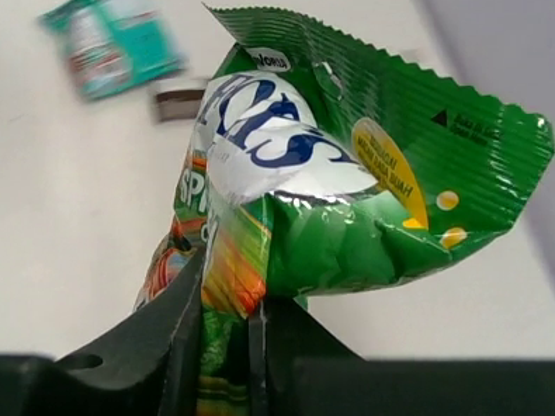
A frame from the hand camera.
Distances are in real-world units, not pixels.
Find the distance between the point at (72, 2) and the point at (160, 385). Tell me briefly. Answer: Approximately 26.7 inches.
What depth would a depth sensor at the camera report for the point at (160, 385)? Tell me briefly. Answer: Around 2.8 inches.
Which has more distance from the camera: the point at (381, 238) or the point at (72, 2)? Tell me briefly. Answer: The point at (72, 2), by depth.
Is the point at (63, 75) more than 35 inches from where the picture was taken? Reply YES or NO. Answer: NO
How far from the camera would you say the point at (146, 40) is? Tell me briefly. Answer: Somewhere near 25.3 inches.
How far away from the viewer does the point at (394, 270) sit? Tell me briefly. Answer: About 4.3 inches from the camera.
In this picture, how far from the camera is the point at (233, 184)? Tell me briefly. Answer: Roughly 4.5 inches from the viewpoint.
